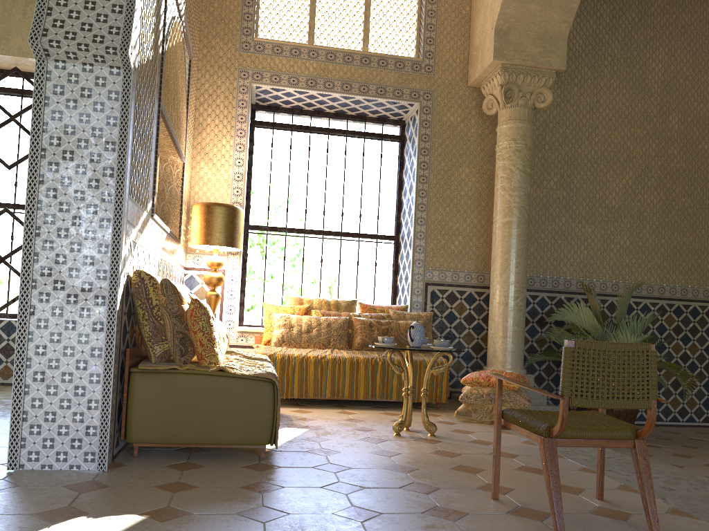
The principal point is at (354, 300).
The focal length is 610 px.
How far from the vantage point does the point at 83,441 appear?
4.63 meters

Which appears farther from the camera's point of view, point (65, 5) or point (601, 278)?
point (601, 278)

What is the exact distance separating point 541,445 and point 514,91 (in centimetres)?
719

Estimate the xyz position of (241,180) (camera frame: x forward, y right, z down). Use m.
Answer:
(9.82, -1.81, -1.91)

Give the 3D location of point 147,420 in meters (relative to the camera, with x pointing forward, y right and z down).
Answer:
(5.07, -1.71, 1.00)

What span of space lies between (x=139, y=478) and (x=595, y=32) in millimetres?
10623

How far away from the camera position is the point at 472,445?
6.43 m

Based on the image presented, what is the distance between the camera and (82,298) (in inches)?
183

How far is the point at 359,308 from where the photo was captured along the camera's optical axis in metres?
10.0

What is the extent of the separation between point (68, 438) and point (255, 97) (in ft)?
24.5

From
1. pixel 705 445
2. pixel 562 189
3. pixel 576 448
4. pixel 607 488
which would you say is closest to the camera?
pixel 607 488

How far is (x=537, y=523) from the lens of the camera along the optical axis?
3970mm

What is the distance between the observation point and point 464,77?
10.5 m

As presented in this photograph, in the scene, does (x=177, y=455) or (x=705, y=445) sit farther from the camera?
(x=705, y=445)

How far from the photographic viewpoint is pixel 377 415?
8.15 m

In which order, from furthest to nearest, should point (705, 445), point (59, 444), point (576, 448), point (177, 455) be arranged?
point (705, 445) > point (576, 448) > point (177, 455) > point (59, 444)

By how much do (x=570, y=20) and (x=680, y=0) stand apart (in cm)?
339

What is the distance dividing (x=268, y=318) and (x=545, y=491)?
18.2ft

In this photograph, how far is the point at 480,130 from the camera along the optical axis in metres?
10.5

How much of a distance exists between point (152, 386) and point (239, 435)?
32.9 inches

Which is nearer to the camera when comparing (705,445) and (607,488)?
(607,488)

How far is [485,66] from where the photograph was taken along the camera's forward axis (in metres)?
9.70

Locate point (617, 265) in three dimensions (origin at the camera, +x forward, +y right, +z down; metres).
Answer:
(10.91, 4.67, -0.62)
